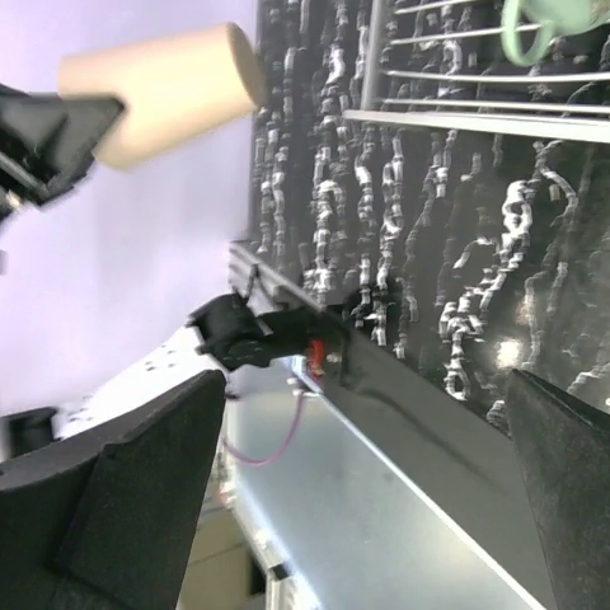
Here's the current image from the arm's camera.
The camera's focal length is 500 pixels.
1. If this photo were flipped horizontally, which side of the green mug would the tan cup appear on, right or left?
Right.
2. If a tool must reach the tan cup from the side facing the green mug, is that left or right, from the camera's view?
Right.
